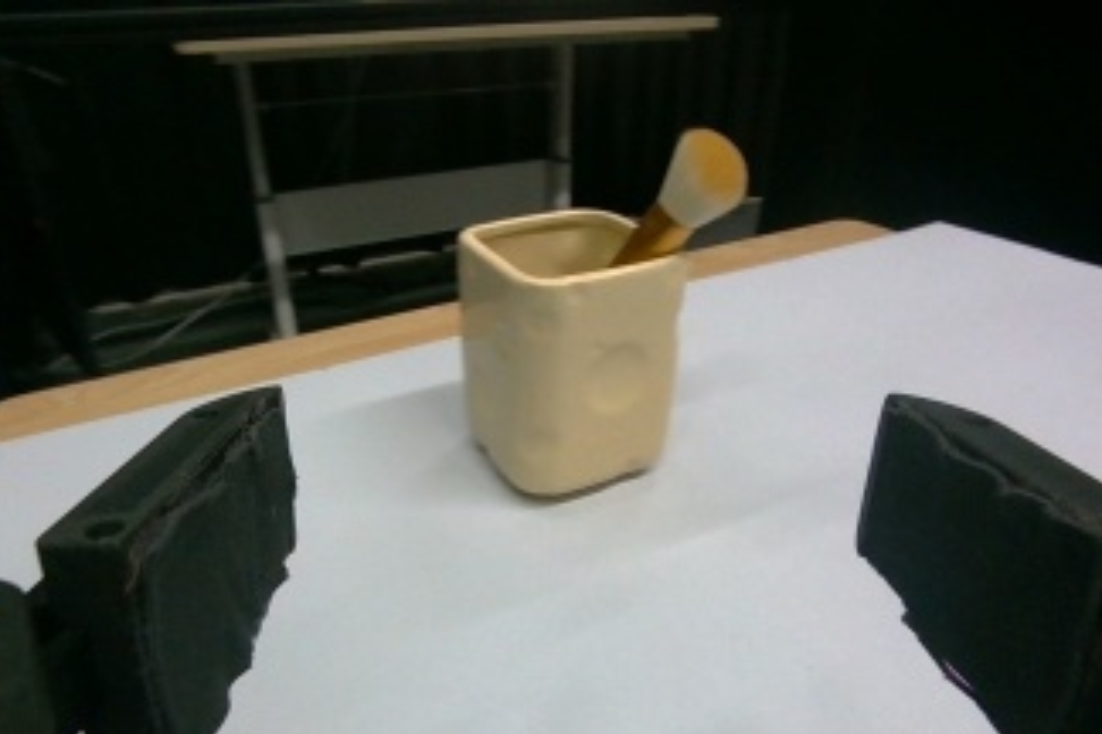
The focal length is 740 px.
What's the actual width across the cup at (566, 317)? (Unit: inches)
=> 3.8
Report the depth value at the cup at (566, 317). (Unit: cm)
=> 29.1
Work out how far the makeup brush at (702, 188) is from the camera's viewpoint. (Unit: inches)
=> 11.3
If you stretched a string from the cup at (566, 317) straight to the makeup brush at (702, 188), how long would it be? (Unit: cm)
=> 7.2
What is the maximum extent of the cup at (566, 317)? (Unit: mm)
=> 136
